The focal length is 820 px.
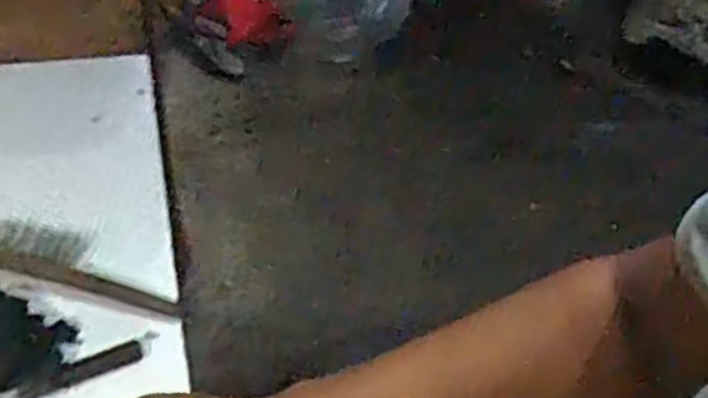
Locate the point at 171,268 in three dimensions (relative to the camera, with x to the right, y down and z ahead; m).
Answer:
(-0.172, 0.065, 0.794)

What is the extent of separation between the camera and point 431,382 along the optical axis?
0.455m

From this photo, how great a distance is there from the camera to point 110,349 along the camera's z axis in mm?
752

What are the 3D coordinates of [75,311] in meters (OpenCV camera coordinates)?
(-0.250, 0.099, 0.758)

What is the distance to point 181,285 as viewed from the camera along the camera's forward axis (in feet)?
2.582

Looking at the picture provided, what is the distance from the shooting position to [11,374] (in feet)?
2.385

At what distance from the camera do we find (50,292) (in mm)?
760

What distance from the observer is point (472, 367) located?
45.1 cm

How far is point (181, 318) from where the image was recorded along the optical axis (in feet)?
2.531

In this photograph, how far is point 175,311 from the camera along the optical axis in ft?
2.540

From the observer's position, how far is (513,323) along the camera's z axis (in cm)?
45.4

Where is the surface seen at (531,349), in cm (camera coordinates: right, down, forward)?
(9.4, 7.9, 44.2)
